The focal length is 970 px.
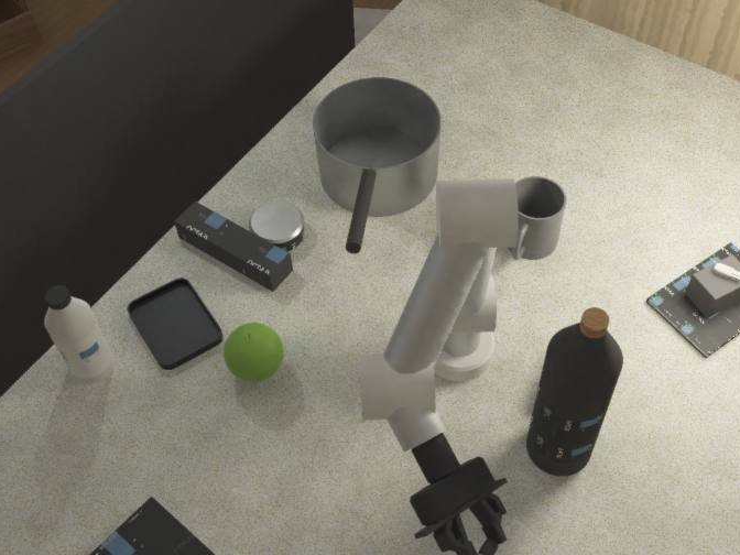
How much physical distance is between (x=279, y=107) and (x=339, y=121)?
54.6 centimetres

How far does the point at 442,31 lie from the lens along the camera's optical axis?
1793mm

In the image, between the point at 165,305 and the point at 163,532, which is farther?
the point at 165,305

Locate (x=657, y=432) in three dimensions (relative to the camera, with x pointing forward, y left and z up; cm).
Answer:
(130.0, -39.1, -21.0)

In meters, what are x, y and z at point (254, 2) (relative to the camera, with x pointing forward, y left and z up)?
(1.862, 0.221, 0.527)

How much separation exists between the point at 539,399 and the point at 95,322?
0.597m

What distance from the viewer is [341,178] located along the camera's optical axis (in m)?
1.486

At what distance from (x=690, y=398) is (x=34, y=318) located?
112.2cm

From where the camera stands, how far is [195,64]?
5.881ft

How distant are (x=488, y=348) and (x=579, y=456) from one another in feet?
0.671

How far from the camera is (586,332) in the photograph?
1.042 m

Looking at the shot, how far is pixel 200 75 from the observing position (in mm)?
1822

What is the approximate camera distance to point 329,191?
1.545m

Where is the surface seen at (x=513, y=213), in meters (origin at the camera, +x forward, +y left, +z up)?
(1.021, -0.153, 0.068)

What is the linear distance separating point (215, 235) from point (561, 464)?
614 millimetres

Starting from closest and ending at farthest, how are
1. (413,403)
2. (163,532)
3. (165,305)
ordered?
(413,403), (163,532), (165,305)

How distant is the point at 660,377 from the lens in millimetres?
1350

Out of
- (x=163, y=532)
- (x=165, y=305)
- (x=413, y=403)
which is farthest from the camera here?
(x=165, y=305)

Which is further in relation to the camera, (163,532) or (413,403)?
(163,532)

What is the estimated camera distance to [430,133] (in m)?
1.579

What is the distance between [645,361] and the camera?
1.365m

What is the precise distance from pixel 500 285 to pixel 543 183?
16.8 centimetres
